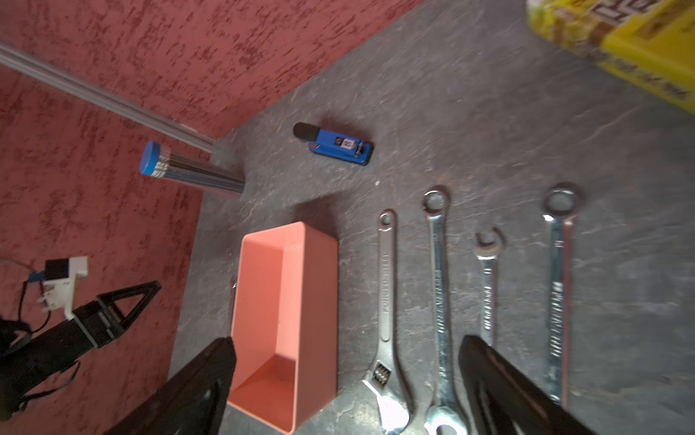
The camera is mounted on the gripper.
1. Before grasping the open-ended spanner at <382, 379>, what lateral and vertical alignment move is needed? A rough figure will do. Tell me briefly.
Move 5 cm right and 21 cm down.
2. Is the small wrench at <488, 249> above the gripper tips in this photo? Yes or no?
Yes.
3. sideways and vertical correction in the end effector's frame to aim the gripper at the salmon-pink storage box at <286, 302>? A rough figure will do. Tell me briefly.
The gripper should go 11 cm left and 25 cm down.
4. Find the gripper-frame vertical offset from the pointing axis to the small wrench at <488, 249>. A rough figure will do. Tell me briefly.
It's 6 cm down in the gripper's frame.
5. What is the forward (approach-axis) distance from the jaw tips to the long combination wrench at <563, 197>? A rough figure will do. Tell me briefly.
Roughly 16 cm.
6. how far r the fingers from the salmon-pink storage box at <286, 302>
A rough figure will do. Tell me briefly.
That's about 38 cm.
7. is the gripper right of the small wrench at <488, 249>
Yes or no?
No
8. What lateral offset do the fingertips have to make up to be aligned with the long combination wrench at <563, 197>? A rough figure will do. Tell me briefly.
Best guess: 22 cm right.
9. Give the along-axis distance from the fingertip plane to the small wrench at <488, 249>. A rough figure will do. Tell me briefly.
That'd be 16 cm.
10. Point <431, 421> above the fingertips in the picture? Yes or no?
No.
